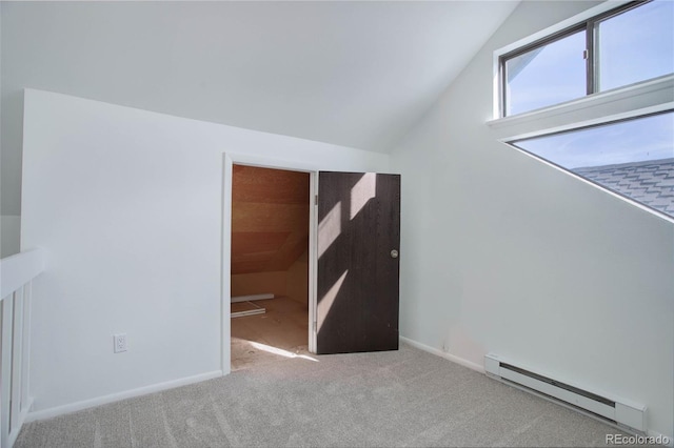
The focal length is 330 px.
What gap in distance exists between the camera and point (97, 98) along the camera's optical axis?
6.98 feet

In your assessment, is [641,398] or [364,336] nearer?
[641,398]

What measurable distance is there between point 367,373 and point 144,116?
253 cm

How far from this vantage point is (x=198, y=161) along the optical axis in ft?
8.27

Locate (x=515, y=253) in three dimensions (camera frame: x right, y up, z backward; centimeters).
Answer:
(137, -23, -254)

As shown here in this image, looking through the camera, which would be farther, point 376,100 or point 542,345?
point 376,100

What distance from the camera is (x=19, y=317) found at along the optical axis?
179 centimetres

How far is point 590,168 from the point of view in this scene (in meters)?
2.23

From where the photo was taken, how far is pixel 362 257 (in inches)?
126

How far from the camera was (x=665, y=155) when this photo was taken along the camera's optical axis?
194 cm

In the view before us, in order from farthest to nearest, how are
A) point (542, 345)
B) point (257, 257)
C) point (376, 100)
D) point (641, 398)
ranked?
point (257, 257)
point (376, 100)
point (542, 345)
point (641, 398)

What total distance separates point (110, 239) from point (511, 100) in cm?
315

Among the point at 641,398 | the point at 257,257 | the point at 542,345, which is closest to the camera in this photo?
the point at 641,398

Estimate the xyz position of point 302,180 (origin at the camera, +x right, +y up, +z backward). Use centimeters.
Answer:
(-43, 55, -418)

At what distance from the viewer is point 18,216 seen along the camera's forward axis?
2.28 m

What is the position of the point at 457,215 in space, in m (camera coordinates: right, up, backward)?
(1.07, 0.08, -2.95)

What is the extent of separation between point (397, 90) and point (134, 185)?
2214 millimetres

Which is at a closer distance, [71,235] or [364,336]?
[71,235]

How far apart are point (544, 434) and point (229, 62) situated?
301cm

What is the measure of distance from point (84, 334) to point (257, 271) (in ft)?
11.0

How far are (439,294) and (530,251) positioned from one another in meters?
0.91

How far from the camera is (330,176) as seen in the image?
3117 mm

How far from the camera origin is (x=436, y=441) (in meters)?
1.83
